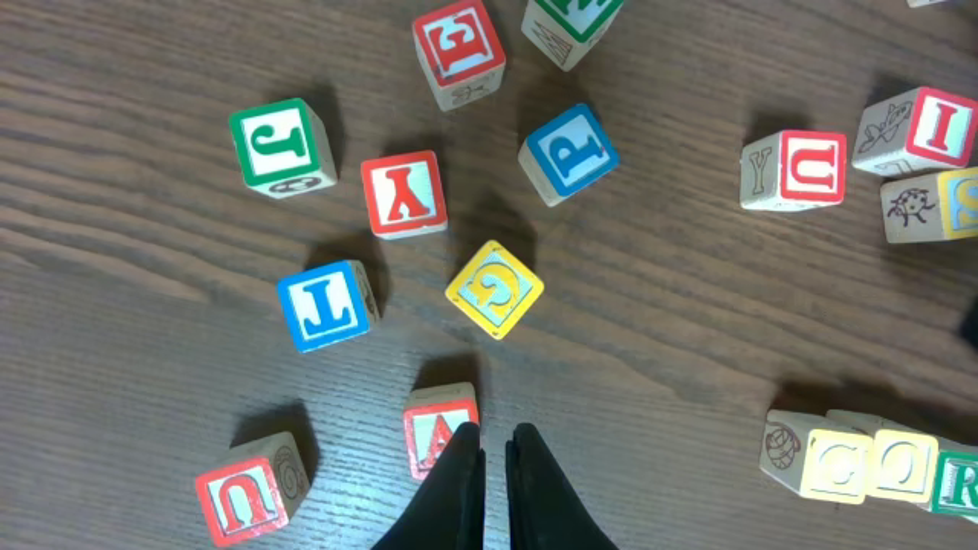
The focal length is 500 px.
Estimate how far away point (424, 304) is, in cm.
22.9
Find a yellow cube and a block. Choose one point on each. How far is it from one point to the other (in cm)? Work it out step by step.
Yellow cube: at (494, 291), depth ≈ 20.0 cm
Block: at (569, 155), depth ≈ 20.2 cm
Gap in the image plane ≈ 6.3 cm
Depth gap = 20.2 - 20.0 = 0.2 cm
Straight-line distance = √(gap in the image plane² + depth gap²) = √(6.3² + 0.2²) = 6.3 cm
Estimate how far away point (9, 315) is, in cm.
21.5
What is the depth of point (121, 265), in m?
0.22
